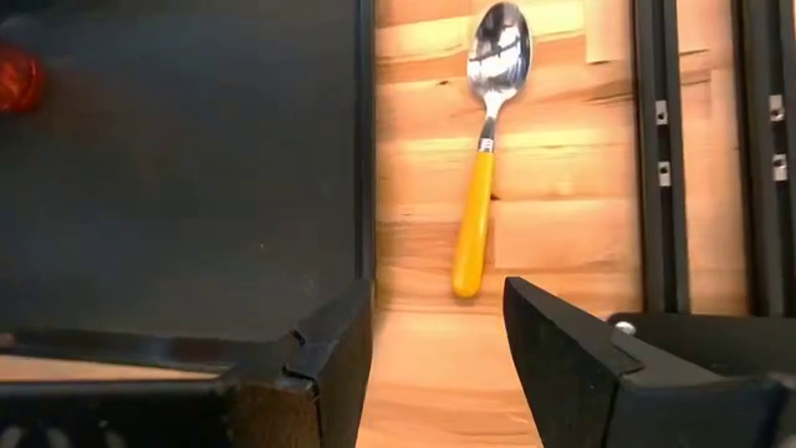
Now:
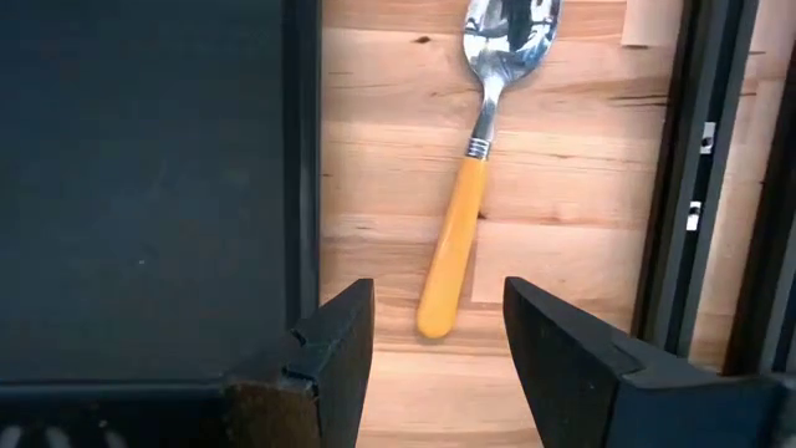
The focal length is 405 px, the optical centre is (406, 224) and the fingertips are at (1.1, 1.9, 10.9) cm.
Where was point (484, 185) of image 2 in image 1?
[493, 175]
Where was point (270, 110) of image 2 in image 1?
[344, 140]
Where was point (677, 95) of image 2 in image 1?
[636, 90]
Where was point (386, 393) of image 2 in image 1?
[426, 352]
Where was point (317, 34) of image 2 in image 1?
[370, 85]
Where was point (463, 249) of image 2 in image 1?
[480, 227]
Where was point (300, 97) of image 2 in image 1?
[360, 125]
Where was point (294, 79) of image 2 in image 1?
[357, 116]
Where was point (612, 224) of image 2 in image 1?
[606, 195]
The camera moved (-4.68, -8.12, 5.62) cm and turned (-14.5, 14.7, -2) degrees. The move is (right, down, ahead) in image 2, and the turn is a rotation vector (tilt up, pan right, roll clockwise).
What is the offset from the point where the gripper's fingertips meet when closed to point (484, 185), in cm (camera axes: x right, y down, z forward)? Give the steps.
Match in image 1: (493, 175)
Lens distortion: small
Corrected for the turn = (493, 175) rotated by (14.5, -14.7, 2) degrees = (393, 69)
Disparity in y = 69 - 185 = -116 px
Pixels from centre = 69 - 224 = -155 px
Depth = (focal length * move down - pixels from centre * move ahead) / disparity = (405 * (-8.12) - (-155) * 5.62) / (-116) = (-3288.6 - (-871.1)) / (-116) = -2417.5 / (-116) = 20.8 cm
Right of the camera = (x - centre x) * depth / focal length = (484 - 406) * 20.8 / 405 = 4.0 cm
Down from the camera = (y - centre y) * depth / focal length = (185 - 224) * 20.8 / 405 = -2.0 cm
Offset = (right, down, depth) - fingertips = (4.0, -2.0, 20.8) - (1.1, 1.9, 10.9) = (2.9, -3.9, 9.9) cm
Between the fingers? no
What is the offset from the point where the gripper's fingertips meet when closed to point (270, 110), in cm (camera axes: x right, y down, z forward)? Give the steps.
Match in image 1: (344, 140)
Lens distortion: small
Corrected for the turn = (344, 140) rotated by (14.5, -14.7, 2) degrees = (224, 7)
Disparity in y = 7 - 110 = -103 px
Pixels from centre = 7 - 224 = -217 px
Depth = (focal length * move down - pixels from centre * move ahead) / disparity = (405 * (-8.12) - (-217) * 5.62) / (-103) = (-3288.6 - (-1219.54)) / (-103) = -2069.06 / (-103) = 20.1 cm
Right of the camera = (x - centre x) * depth / focal length = (270 - 406) * 20.1 / 405 = -6.7 cm
Down from the camera = (y - centre y) * depth / focal length = (110 - 224) * 20.1 / 405 = -5.7 cm
Offset = (right, down, depth) - fingertips = (-6.7, -5.7, 20.1) - (1.1, 1.9, 10.9) = (-7.8, -7.6, 9.2) cm
Between the fingers? no
